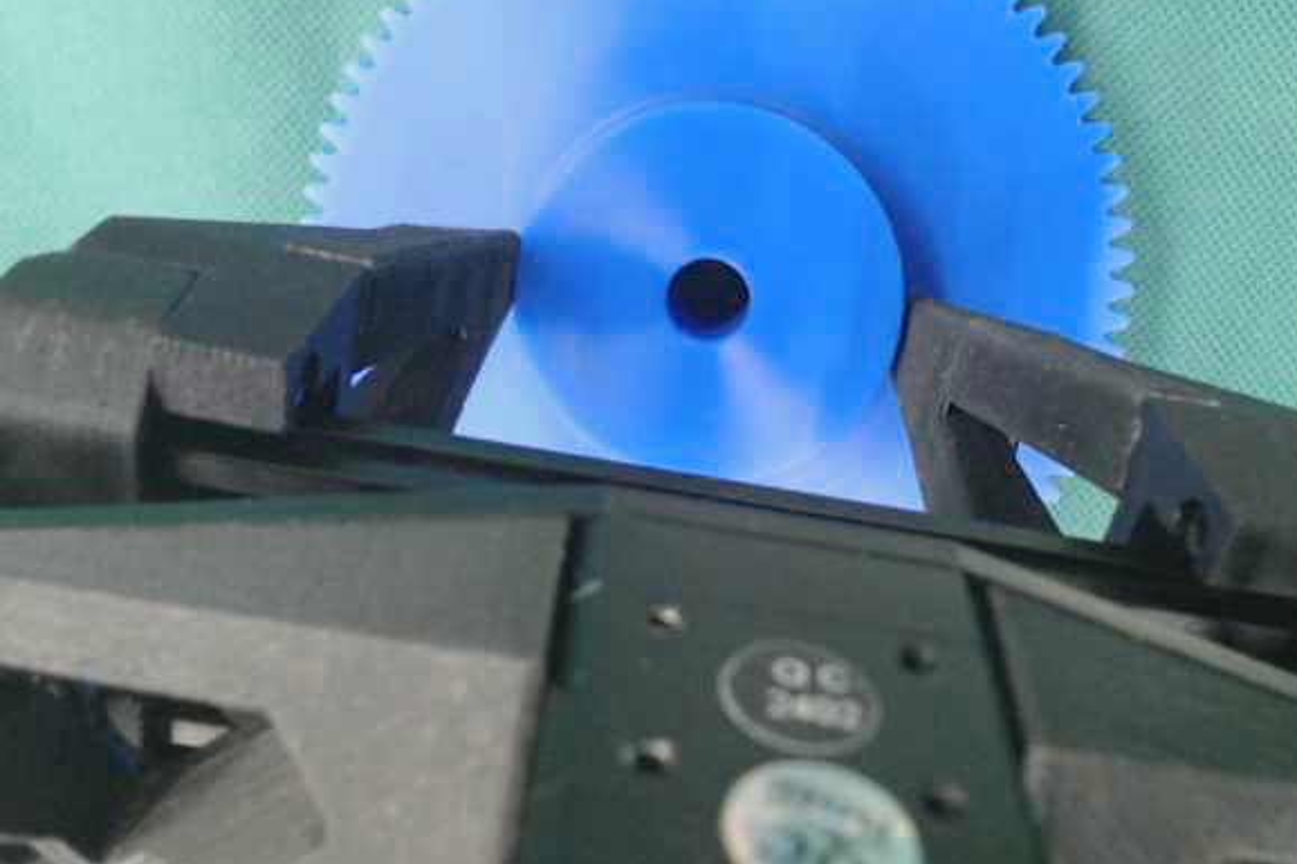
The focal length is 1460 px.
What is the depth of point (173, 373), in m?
0.114
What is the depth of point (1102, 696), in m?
0.093
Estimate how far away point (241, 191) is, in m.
0.198
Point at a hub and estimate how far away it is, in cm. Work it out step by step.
Position in the image: (707, 295)
Edges: (667, 298), (750, 298)
Apparent span = 750 − 667 = 83 px
True span ≈ 1.1 cm
Distance = focal length × true span / apparent span = 1460 × 1.1 / 83 = 19.3 cm
